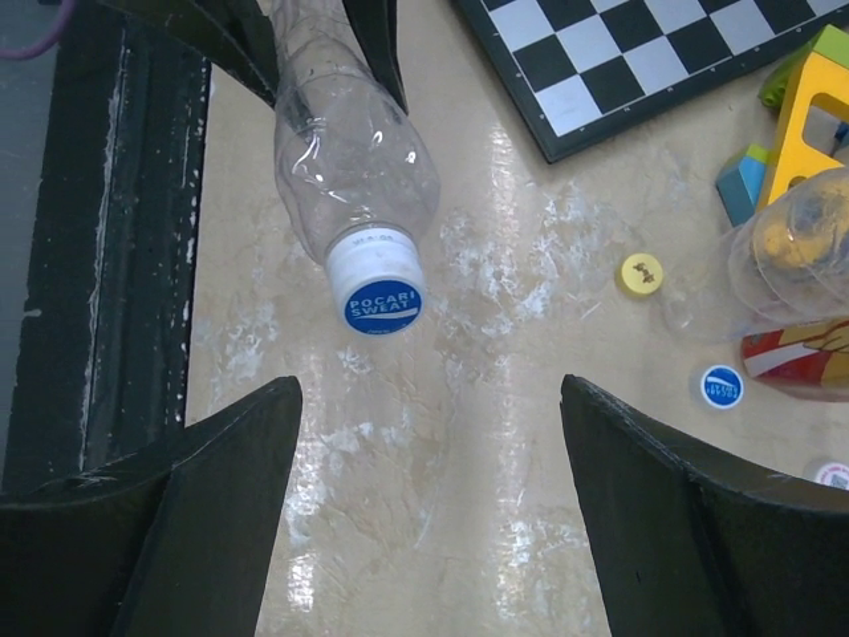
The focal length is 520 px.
**To shift the view from the white cap seen at (373, 266) toward the yellow cap seen at (641, 272), should the camera pan right or left?**
right

**If the yellow cap seen at (641, 272) were shoved to the right across the picture, would it head toward the middle or the edge?**
the edge

**If the two were slid sideways, each keeping its distance from the camera, until they overlapped in the picture, which of the white cap seen at (373, 266) or the yellow cap seen at (641, 272) would be partly hidden?**
the yellow cap

